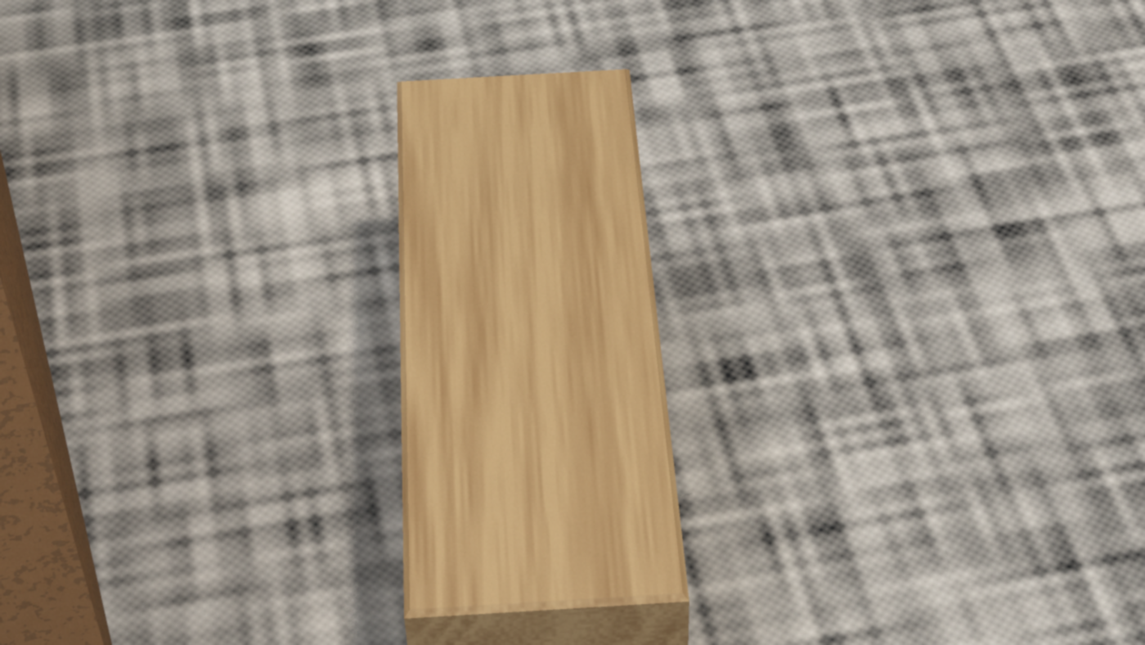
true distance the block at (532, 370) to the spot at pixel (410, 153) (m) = 0.08
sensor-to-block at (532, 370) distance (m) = 0.52
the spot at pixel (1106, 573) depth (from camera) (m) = 0.58
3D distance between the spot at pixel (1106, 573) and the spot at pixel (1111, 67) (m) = 0.19
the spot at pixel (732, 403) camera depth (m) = 0.62
